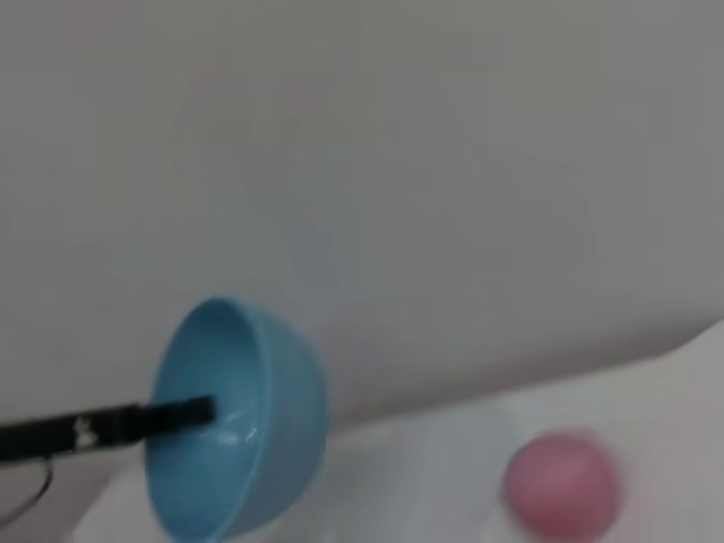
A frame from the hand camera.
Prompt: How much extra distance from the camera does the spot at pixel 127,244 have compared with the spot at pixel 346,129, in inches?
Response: From the viewpoint, the spot at pixel 127,244 is farther than the spot at pixel 346,129 by approximately 5.4in.

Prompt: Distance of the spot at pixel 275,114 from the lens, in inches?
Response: The depth of the spot at pixel 275,114 is 18.0in.

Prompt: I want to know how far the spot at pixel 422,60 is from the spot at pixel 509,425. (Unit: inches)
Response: The spot at pixel 422,60 and the spot at pixel 509,425 sit about 10.2in from each other.

